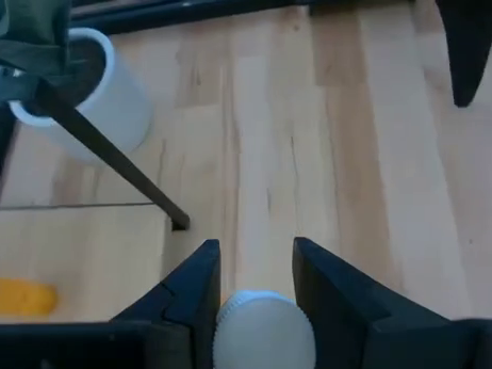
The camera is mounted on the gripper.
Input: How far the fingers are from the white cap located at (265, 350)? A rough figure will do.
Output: The fingertips are 4 cm from the white cap located at (265, 350).
